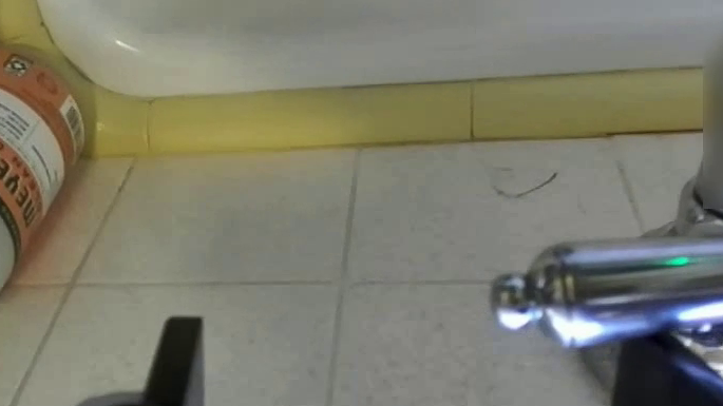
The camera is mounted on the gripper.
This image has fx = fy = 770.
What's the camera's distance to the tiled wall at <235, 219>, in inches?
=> Its depth is about 12.8 inches.
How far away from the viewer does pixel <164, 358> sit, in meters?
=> Approximately 0.131 meters.
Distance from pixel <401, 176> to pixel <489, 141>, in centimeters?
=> Straight line: 4.5 centimeters.
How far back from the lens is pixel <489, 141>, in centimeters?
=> About 35.7 centimeters.
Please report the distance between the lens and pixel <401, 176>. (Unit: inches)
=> 13.4 inches, roughly.
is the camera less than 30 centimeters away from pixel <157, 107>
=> No
